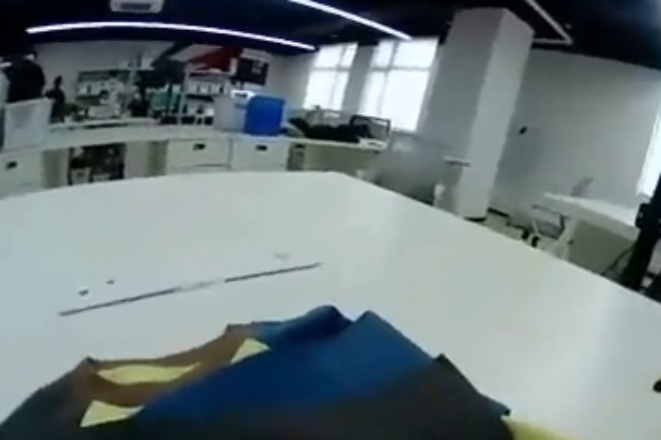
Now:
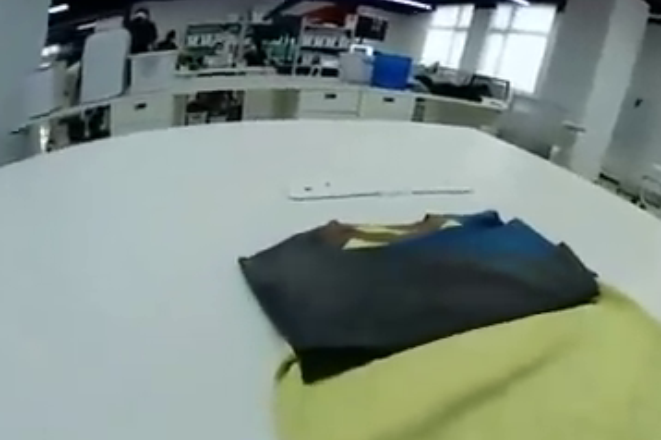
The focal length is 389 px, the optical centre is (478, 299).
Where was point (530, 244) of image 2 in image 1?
[389, 369]
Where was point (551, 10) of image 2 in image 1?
[433, 43]
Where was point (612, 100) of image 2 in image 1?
[496, 131]
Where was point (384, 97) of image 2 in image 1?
[257, 145]
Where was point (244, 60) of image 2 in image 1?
[128, 110]
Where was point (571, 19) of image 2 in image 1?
[453, 50]
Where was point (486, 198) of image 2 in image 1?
[333, 276]
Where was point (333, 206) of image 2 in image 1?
[109, 319]
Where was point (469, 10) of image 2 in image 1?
[352, 49]
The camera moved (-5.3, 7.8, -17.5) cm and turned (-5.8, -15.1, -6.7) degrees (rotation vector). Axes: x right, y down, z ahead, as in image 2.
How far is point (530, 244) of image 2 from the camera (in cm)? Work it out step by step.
Match in image 1: (389, 369)
Lens distortion: small
Corrected for the turn = (389, 369) rotated by (5.8, 15.1, 6.7) degrees = (488, 323)
Disparity in y = 323 − 244 = 79 px
Pixels from centre = 323 − 299 = 24 px
Depth = (focal length × move down − pixels from centre × move ahead) / disparity = (389 × 7.8 − 24 × (-17.5)) / 79 = (3034.2 − (-420)) / 79 = 3454.2 / 79 = 43.7 cm
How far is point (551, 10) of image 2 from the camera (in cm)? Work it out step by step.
Match in image 1: (433, 43)
Lens distortion: too large to triangulate
Depth ≈ 433.7 cm
